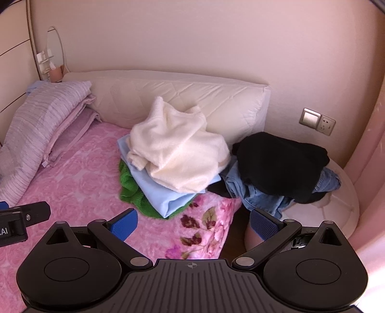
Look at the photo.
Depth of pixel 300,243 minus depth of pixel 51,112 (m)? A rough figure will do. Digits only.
-0.54
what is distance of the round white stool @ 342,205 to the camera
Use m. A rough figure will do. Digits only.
0.50
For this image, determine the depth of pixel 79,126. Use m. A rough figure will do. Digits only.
0.82
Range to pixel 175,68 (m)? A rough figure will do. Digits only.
0.74
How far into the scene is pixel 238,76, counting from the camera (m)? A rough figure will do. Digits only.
0.65
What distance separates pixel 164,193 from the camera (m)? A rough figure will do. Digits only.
0.50
